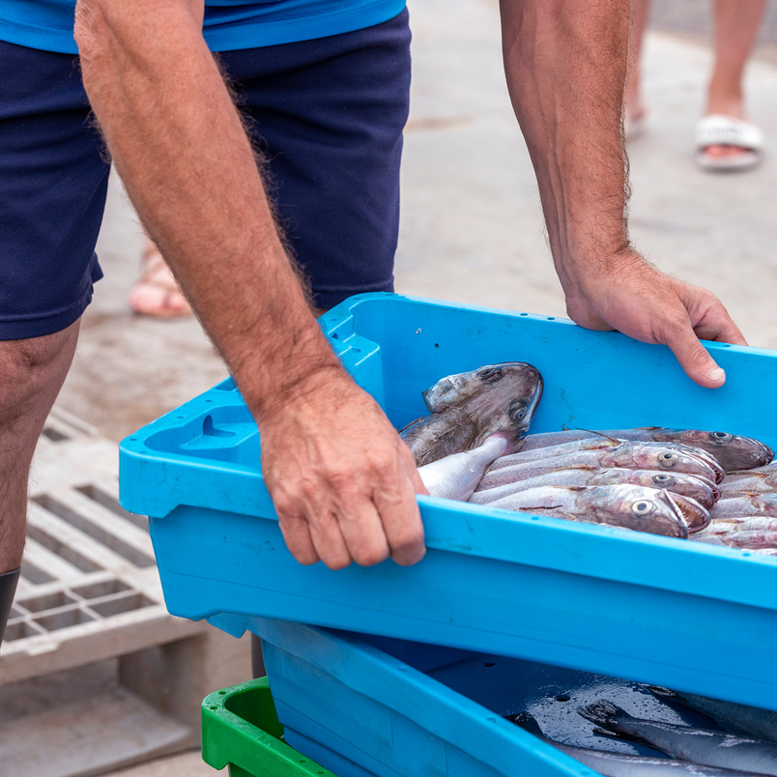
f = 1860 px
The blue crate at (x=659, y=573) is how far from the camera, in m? Approximately 1.057 m.
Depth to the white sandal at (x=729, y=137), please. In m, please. Its depth is about 3.316 m.
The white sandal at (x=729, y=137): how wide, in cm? Around 9.4 cm across.
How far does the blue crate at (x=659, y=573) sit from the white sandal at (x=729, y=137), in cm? 233.6 cm
